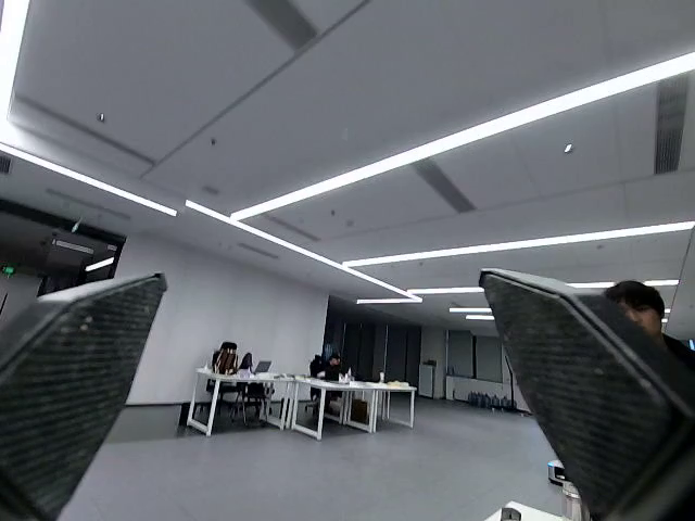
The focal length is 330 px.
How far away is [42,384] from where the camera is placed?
0.05 metres

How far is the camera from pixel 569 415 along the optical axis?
0.06 m

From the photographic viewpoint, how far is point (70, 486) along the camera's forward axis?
0.06 meters

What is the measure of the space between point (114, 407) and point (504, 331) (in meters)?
0.09

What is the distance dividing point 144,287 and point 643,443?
0.10m

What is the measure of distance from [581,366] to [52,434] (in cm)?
9.0

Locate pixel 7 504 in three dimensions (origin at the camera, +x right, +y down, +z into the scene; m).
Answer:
(-0.051, 0.036, 0.048)

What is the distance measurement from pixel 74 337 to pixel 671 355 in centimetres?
9.7

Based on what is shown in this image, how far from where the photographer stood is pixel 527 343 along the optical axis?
0.235 ft

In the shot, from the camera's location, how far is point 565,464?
6.2 centimetres

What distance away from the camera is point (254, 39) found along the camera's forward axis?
170.2cm

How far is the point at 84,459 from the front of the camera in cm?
6.2

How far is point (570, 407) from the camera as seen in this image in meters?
0.06

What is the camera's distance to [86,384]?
6.2cm

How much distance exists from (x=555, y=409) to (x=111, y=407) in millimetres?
92

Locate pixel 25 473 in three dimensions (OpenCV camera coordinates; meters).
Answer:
(-0.048, 0.031, 0.048)

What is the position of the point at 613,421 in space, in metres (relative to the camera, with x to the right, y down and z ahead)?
(0.042, 0.023, 0.051)
